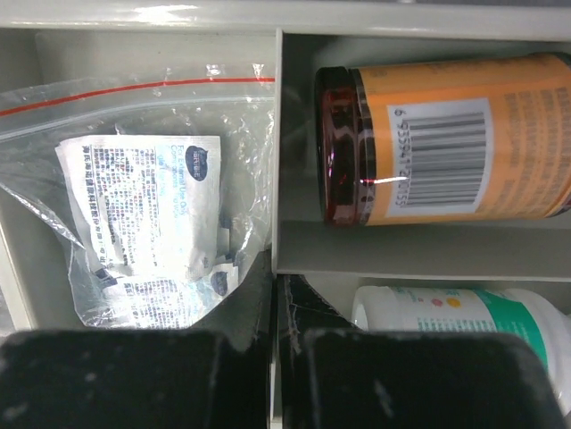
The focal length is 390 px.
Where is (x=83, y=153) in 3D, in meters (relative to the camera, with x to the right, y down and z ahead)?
(-0.063, -0.019, 0.120)

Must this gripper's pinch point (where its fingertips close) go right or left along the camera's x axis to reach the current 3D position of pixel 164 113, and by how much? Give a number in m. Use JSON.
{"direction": "left", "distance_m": 0.035}

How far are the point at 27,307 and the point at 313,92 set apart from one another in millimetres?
122

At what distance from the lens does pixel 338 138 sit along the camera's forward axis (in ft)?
0.341

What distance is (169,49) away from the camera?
125mm

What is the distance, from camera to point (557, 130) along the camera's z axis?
0.101m

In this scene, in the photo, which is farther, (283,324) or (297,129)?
(297,129)

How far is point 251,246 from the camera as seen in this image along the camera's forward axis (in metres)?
0.146

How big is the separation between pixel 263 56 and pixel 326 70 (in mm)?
26

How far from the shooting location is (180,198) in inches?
5.03

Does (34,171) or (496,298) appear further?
(496,298)

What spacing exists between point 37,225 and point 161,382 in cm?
12.7

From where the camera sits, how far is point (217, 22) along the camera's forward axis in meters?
0.091

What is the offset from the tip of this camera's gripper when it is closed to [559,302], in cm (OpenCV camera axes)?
(12.3, 2.1, 1.8)

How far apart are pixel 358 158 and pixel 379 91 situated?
0.062 ft

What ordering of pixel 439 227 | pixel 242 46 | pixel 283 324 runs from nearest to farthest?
1. pixel 283 324
2. pixel 242 46
3. pixel 439 227

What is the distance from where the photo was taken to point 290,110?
0.131 meters

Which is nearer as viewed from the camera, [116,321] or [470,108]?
[470,108]

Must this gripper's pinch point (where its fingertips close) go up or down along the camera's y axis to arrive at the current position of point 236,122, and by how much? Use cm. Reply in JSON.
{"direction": "up", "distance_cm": 4.8}

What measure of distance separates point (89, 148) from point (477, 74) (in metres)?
0.116

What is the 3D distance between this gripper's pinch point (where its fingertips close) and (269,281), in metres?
0.040

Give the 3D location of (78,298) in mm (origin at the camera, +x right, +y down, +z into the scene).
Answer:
(-78, 32, 144)

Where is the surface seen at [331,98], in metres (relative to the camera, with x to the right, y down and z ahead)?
(0.012, -0.031, 0.105)

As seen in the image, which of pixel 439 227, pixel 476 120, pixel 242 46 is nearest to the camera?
pixel 476 120

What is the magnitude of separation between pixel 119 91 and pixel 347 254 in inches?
3.49

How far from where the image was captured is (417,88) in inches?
4.09

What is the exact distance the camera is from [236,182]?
0.137m
